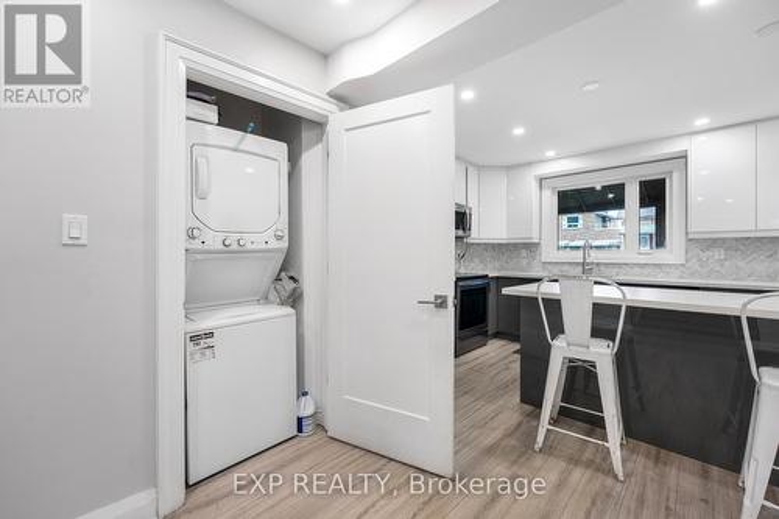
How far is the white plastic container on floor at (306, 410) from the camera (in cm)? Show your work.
Edges: (307, 390), (304, 435)
True span ≈ 28.9 cm
Apparent span = √((307 − 304)² + (435 − 390)²) = 45 px
Focal length ≈ 350 px
Distance from the camera = focal length × true span ÷ apparent span = 350 × 28.9 ÷ 45 = 224.8 cm
